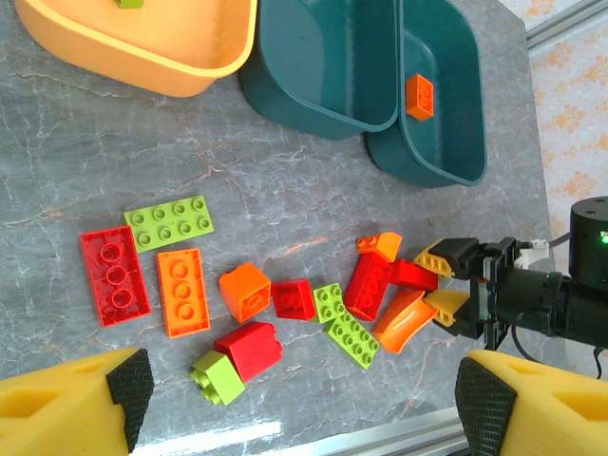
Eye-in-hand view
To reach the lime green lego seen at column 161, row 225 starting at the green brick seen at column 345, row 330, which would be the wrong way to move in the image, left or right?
right
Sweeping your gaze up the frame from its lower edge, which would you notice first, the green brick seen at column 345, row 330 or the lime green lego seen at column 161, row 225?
the green brick
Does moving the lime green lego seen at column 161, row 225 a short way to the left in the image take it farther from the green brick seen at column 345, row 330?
yes
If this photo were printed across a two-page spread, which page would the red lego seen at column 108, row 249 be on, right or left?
left
